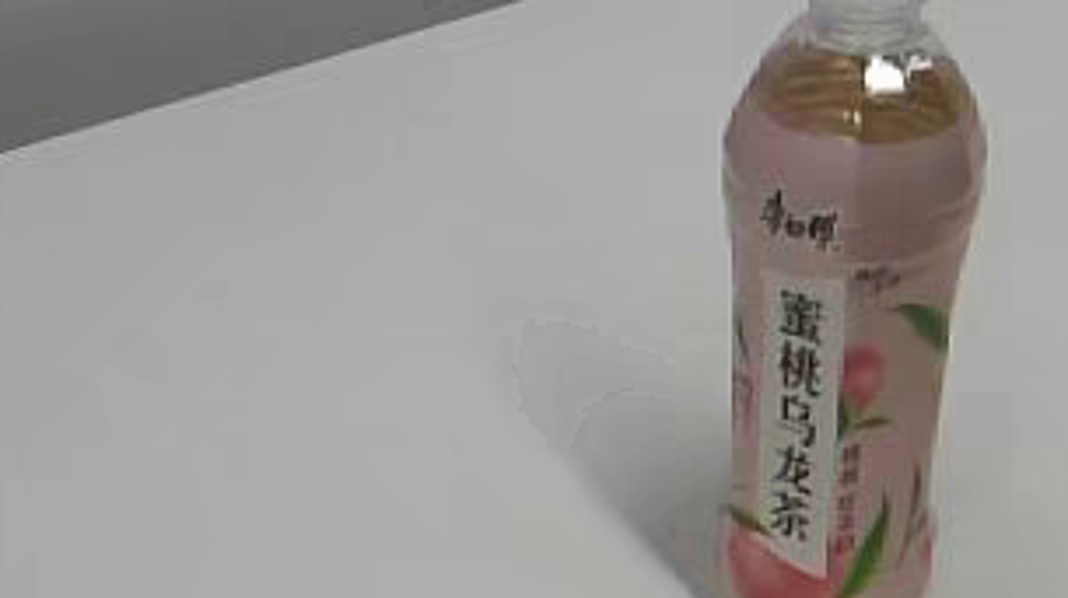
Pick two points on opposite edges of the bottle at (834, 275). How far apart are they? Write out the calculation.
Actual size ≈ 5.3 cm
Opposite edges: (735, 275), (956, 277)
Size in the image = √((956 - 735)² + (277 - 275)²) = 221 px
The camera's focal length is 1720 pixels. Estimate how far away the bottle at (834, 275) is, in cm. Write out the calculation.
Depth = focal length · actual size / size in the image = 1720 · 5.3 / 221 = 41.2 cm
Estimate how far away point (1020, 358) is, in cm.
60.0
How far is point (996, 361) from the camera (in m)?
0.598
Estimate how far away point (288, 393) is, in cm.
57.9
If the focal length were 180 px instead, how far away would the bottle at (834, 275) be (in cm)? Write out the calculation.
Depth = focal length · actual size / size in the image = 180 · 5.3 / 221 = 4.3 cm
